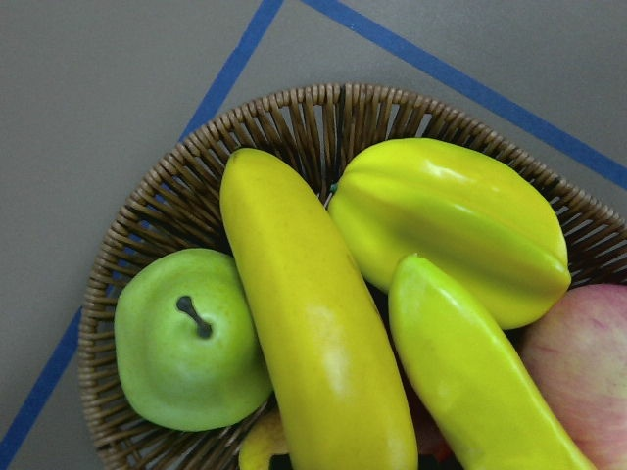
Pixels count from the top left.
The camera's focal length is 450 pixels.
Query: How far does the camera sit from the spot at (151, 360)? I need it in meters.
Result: 0.166 meters.
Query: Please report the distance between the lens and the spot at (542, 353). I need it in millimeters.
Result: 175 millimeters.
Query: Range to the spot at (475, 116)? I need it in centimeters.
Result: 24.1 centimeters.
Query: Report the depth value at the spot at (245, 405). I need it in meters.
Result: 0.177 meters.
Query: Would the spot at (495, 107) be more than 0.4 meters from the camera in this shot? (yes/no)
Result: No.
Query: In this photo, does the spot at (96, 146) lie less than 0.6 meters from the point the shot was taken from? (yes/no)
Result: Yes.
